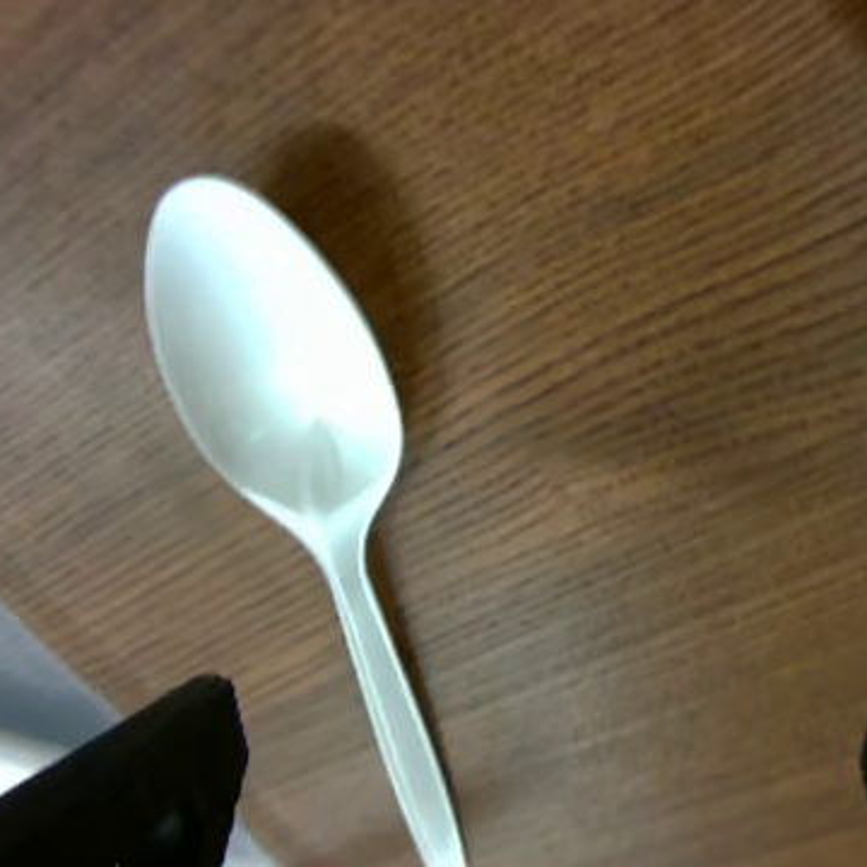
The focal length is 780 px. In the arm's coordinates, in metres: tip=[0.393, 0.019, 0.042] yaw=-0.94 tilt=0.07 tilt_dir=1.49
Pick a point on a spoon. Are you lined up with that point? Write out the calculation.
Spoon: pixel (273, 369)
Where the gripper would land: (567, 511)
Gap right in the image ≈ -0.047 m
Gap up in the image ≈ 0.028 m
Image right, in the arm's axes = (cos(yaw), sin(yaw)) = (cos(-0.94), sin(-0.94)) = (0.590, -0.808)
Image up, in the arm's axes = (-sin(yaw), cos(yaw)) = (0.808, 0.590)
Move = gap right × image right + gap up × image up = -0.047 × (0.590, -0.808) + 0.028 × (0.808, 0.590) = (-0.005, 0.054) m
Target = tip + move = (0.393, 0.019) + (-0.005, 0.054) = (0.388, 0.073) m
Length of the move = √((-0.005)² + 0.054²) = 0.054 m
Lined up (within 0.02 m)? 0.054 ≥ 0.02, so no
